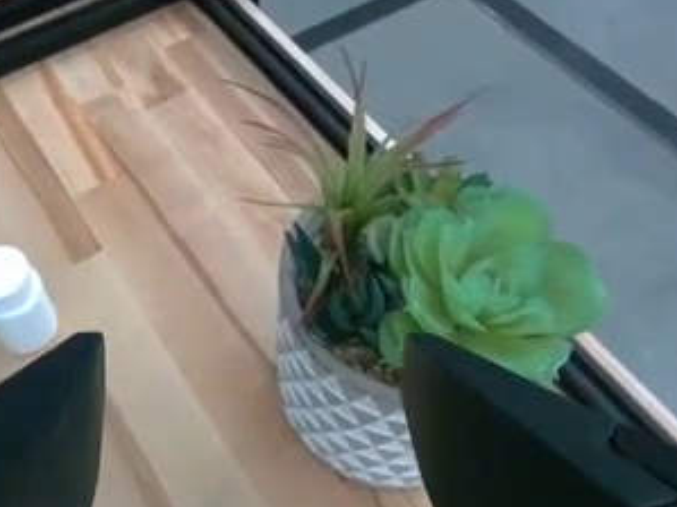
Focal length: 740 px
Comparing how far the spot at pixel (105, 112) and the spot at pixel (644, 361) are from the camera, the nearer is the spot at pixel (105, 112).
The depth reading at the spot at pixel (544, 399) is 9 centimetres.
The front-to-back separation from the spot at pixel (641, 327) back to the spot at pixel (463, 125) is 26 centimetres.
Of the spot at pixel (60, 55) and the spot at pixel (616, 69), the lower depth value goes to the spot at pixel (60, 55).
